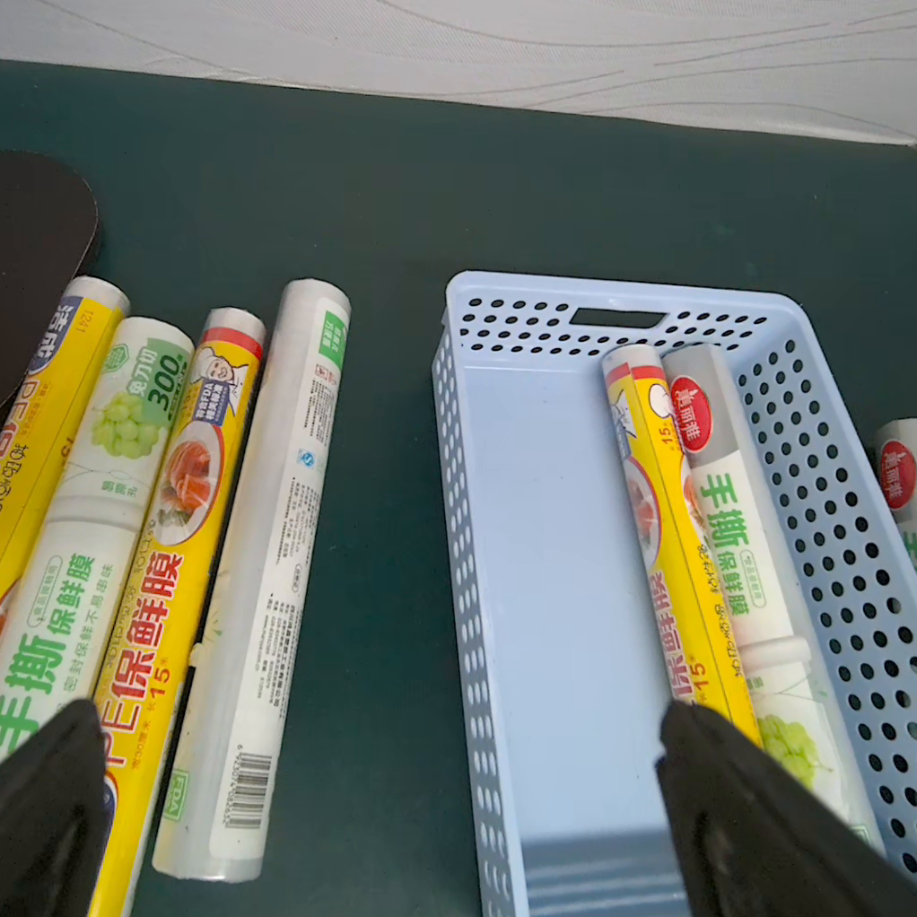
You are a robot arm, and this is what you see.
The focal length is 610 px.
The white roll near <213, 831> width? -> 4.6 centimetres
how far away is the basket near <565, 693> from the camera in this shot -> 35.4 centimetres
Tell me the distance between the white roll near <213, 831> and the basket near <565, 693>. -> 20.2 centimetres
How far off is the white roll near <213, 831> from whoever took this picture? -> 26.1 centimetres
